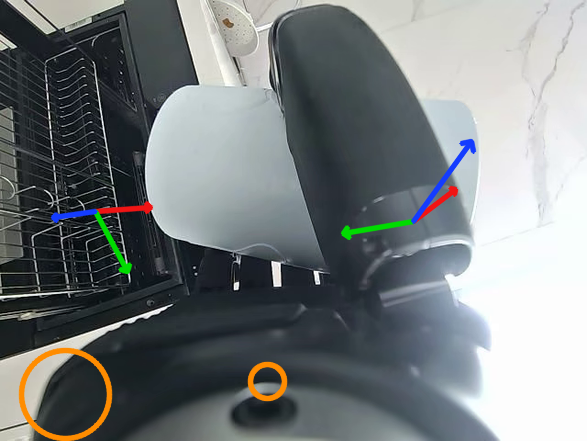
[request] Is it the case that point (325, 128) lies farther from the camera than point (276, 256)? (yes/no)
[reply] no
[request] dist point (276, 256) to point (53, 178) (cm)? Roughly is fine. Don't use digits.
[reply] fifty-three centimetres
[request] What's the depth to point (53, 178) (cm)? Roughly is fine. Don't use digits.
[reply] forty-five centimetres
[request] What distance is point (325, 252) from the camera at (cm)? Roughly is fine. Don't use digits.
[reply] seven centimetres
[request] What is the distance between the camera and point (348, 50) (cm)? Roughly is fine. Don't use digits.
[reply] seven centimetres
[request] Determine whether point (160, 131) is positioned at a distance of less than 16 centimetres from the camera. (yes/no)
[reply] yes
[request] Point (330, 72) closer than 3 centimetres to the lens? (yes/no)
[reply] no
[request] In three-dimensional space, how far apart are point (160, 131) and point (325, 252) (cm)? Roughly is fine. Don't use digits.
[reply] eight centimetres
